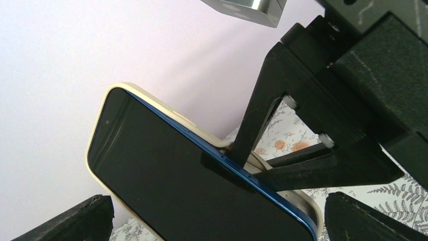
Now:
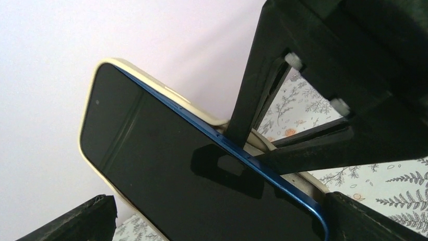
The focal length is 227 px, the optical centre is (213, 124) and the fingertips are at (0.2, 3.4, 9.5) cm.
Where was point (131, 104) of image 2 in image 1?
[140, 125]
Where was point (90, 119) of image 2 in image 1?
[99, 137]
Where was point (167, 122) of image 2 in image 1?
[174, 144]
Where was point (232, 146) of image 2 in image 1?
[235, 166]
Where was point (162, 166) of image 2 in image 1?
[169, 183]
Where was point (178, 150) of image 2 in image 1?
[184, 169]
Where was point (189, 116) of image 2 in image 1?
[196, 139]
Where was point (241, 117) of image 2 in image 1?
[243, 142]
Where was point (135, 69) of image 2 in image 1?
[144, 93]
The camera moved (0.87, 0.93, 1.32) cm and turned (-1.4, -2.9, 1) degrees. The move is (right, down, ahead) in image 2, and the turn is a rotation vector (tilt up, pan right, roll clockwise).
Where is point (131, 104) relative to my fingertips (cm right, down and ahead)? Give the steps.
Same point in image 1: (140, 125)
Lens distortion: small
With the camera's turn undone = (140, 125) rotated by (1.4, 2.9, -1) degrees = (152, 121)
Shift in x = 152 - 131 = 21 px
Pixels from centre = 152 - 213 = -61 px
Depth = (focal length * move right - pixels from centre * move ahead) / shift = (227 * 0.87 - (-61) * 1.32) / 21 = (197.49 - (-80.52)) / 21 = 278.01 / 21 = 13.2 cm
Right of the camera = (x - centre x) * depth / focal length = (131 - 213) * 13.2 / 227 = -4.8 cm
Down from the camera = (y - centre y) * depth / focal length = (104 - 124) * 13.2 / 227 = -1.2 cm
From the fingertips = (right, down, depth) - fingertips = (-4.8, -1.2, 13.2) - (0.2, 3.4, 9.5) = (-5.0, -4.6, 3.7) cm
Would closing now pinch that exact spot? no
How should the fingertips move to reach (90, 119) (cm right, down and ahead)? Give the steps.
Same point in image 1: (99, 137)
Lens distortion: small
With the camera's turn undone = (99, 137) rotated by (1.4, 2.9, -1) degrees = (113, 133)
Shift in x = 113 - 90 = 23 px
Pixels from centre = 113 - 213 = -100 px
Depth = (focal length * move right - pixels from centre * move ahead) / shift = (227 * 0.87 - (-100) * 1.32) / 23 = (197.49 - (-132)) / 23 = 329.49 / 23 = 14.3 cm
Right of the camera = (x - centre x) * depth / focal length = (90 - 213) * 14.3 / 227 = -7.7 cm
Down from the camera = (y - centre y) * depth / focal length = (119 - 124) * 14.3 / 227 = -0.3 cm
From the fingertips = (right, down, depth) - fingertips = (-7.7, -0.3, 14.3) - (0.2, 3.4, 9.5) = (-7.9, -3.7, 4.8) cm
Would closing now pinch that exact spot? no
